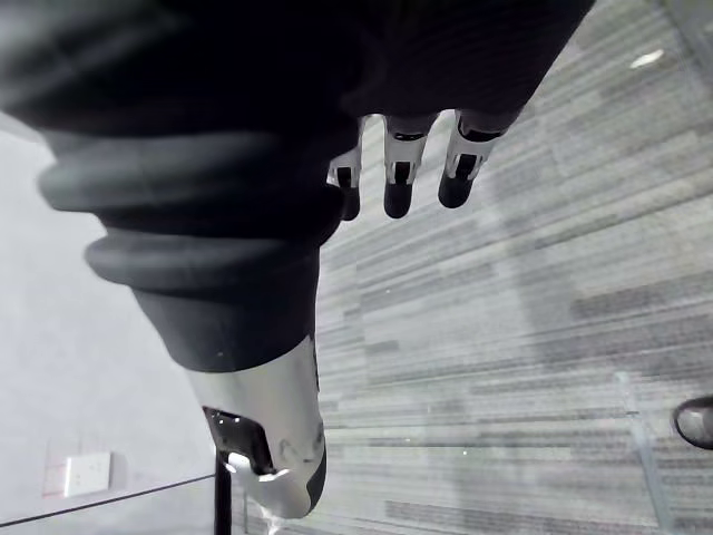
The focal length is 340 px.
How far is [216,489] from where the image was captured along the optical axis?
943mm

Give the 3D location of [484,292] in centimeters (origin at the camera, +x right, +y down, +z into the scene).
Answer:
(25.2, 2.3, 62.3)

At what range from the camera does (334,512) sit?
0.76 metres

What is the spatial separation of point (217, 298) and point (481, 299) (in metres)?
0.63

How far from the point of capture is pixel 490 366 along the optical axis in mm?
593

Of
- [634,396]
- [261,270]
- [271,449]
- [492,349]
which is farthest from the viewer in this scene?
[492,349]

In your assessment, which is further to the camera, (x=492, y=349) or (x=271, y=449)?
(x=492, y=349)

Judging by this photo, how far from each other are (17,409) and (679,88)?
1.32m

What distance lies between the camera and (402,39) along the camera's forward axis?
52 millimetres

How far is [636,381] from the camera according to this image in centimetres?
46.2

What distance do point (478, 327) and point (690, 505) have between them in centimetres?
34.7

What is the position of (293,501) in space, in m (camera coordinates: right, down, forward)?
(-0.014, 0.058, 0.088)

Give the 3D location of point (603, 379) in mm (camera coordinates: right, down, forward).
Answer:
(370, 144, 487)

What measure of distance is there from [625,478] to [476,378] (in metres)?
0.23

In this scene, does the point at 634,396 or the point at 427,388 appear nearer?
the point at 634,396

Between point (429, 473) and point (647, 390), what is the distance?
14.83 inches

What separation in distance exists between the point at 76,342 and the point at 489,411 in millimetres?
923

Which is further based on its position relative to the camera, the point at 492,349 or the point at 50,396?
the point at 50,396

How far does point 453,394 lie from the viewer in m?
0.63

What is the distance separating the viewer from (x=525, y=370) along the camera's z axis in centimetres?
55.6

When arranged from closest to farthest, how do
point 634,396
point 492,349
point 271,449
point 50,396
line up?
point 271,449 < point 634,396 < point 492,349 < point 50,396

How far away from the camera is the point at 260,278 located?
55mm

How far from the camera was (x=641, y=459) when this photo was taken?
1.456 feet
